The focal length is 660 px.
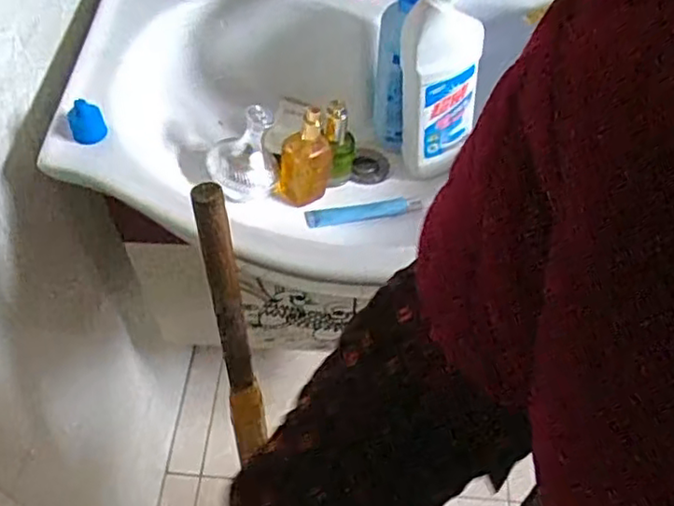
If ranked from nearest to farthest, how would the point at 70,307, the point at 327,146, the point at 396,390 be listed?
the point at 396,390, the point at 327,146, the point at 70,307

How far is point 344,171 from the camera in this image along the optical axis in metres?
0.78

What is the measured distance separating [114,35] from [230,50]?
132 millimetres

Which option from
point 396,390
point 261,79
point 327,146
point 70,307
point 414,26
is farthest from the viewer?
point 70,307

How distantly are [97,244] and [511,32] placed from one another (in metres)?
0.55

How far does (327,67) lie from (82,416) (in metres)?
0.55

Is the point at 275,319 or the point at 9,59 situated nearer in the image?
the point at 9,59

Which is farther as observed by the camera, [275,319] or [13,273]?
[275,319]

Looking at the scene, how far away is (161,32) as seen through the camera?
744 millimetres

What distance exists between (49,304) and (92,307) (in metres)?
0.08

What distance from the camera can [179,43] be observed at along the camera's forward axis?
0.76 metres

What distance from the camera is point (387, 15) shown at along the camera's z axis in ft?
2.29

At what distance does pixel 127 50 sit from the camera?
2.465 feet

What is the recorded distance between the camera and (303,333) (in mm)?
964

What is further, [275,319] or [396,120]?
[275,319]

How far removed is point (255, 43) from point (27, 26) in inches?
9.90

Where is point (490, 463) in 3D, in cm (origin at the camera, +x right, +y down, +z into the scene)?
(9.6, 13.2, 41.5)

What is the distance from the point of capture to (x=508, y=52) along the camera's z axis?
2.495 feet

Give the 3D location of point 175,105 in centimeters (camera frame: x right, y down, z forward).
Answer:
(-18.9, -17.4, 77.5)

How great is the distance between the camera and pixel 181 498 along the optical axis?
126.4cm

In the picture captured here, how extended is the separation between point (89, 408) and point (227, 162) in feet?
1.38

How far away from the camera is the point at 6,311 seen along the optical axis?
668 millimetres

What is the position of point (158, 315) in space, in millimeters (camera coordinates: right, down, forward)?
(-250, 87, 924)
